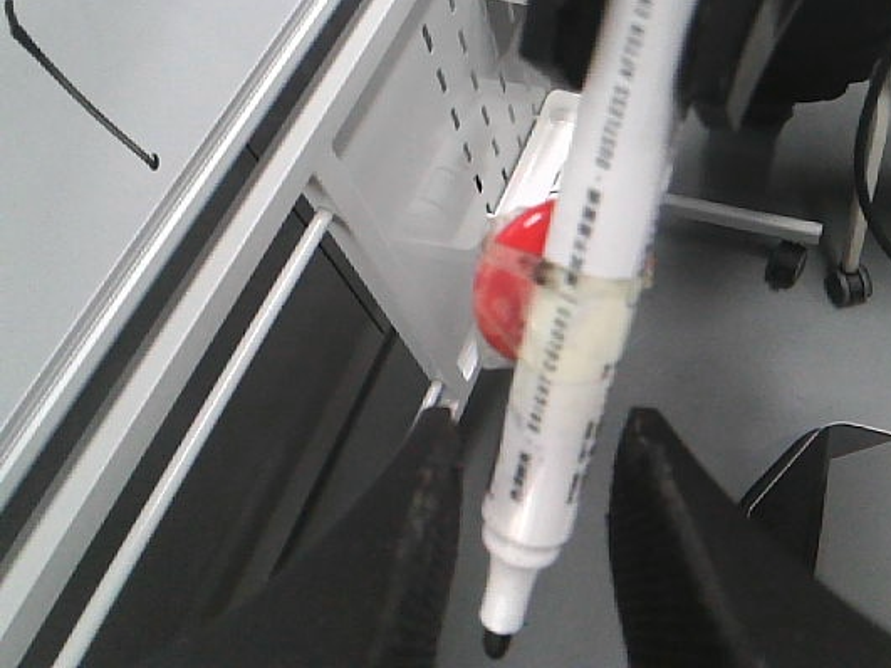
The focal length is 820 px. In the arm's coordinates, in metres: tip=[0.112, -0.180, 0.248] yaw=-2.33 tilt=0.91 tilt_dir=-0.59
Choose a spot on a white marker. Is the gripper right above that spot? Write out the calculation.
White marker: pixel (579, 319)
Going straight down, the gripper lands at: (554, 497)
Gap right in the picture ≈ 0.008 m
Gap up in the picture ≈ 0.016 m
Picture right, in the arm's axes = (cos(yaw), sin(yaw)) = (cos(-2.33), sin(-2.33)) = (-0.688, -0.725)
Picture up, in the arm's axes = (-sin(yaw), cos(yaw)) = (0.725, -0.688)
Move = gap right * picture right + gap up * picture up = 0.008 * (-0.688, -0.725) + 0.016 * (0.725, -0.688) = (0.006, -0.017) m
Target = tip + move = (0.112, -0.180) + (0.006, -0.017) = (0.118, -0.197) m
Length of the move = sqrt(0.006^2 + (-0.017)^2) = 0.018 m
Lined up (within 0.02 m)? 0.018 < 0.02, so yes
